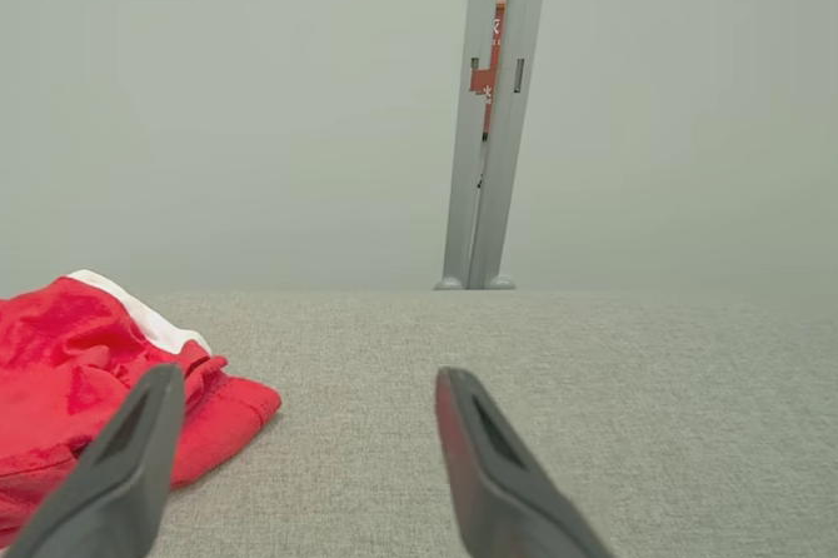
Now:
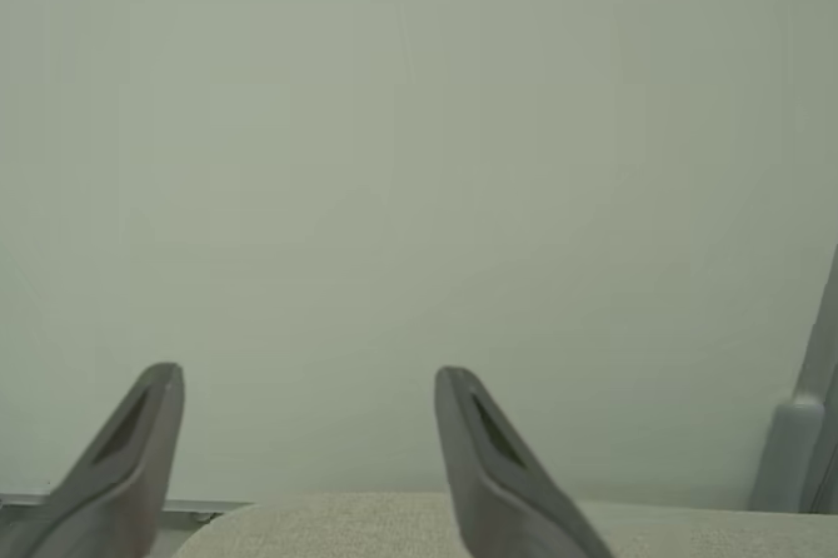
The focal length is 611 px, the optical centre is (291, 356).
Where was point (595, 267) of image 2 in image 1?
[300, 176]
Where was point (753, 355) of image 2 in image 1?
[411, 248]
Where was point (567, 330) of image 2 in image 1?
[286, 227]
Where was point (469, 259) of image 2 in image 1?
[212, 167]
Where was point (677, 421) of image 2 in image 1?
[368, 301]
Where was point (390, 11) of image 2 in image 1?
out of view
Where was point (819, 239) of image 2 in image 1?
[441, 160]
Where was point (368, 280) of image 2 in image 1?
[136, 182]
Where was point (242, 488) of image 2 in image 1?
hidden
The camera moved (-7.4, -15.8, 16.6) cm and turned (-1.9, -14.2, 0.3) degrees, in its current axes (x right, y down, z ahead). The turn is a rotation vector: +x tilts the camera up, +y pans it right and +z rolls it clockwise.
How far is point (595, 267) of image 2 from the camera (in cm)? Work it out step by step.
Match in image 1: (300, 176)
Lens distortion: small
Corrected for the turn = (300, 176) rotated by (1.9, 14.2, -0.3) degrees = (455, 146)
Parallax in x = 455 - 595 = -140 px
Pixels from centre = 455 - 291 = 164 px
Depth = (focal length * move right - pixels from centre * move ahead) / parallax = (611 * (-7.4) - 164 * 16.6) / (-140) = (-4521.4 - 2722.4) / (-140) = -7243.8 / (-140) = 51.7 cm
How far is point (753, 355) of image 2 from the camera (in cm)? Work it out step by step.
Match in image 1: (411, 248)
Lens distortion: too large to triangulate
Depth: about 52.1 cm
